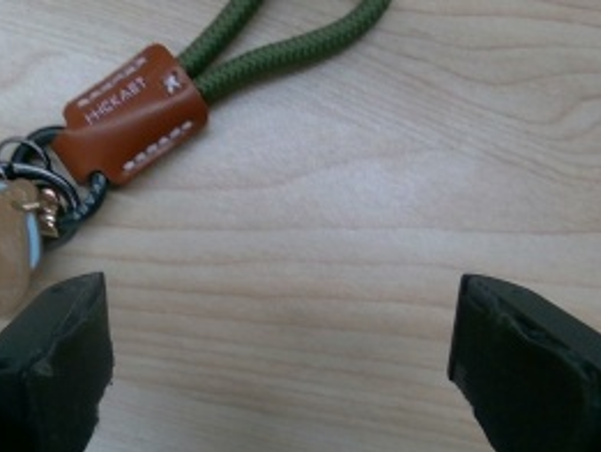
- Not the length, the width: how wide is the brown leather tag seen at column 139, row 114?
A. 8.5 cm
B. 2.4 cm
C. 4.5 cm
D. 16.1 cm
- B. 2.4 cm
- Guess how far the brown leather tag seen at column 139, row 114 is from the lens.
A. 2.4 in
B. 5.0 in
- B. 5.0 in
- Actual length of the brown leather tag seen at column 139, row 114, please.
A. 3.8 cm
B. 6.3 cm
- A. 3.8 cm
